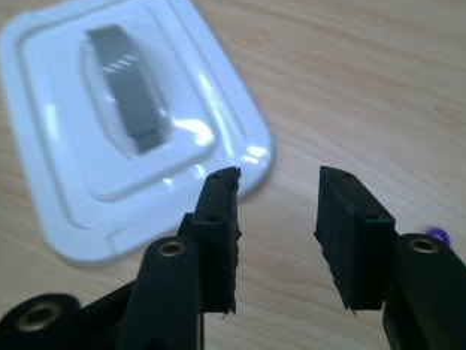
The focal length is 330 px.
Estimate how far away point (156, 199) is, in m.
0.222
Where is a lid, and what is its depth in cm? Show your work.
Location: (135, 114)
Edge pixels: (20, 151), (238, 78)
Size in the image = √((238 − 20)² + (151 − 78)²) = 230 px
Physical size ≈ 16.9 cm
Distance = focal length × physical size / size in the image = 330 × 16.9 / 230 = 24.2 cm
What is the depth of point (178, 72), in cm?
26.0
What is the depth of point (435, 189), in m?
0.229
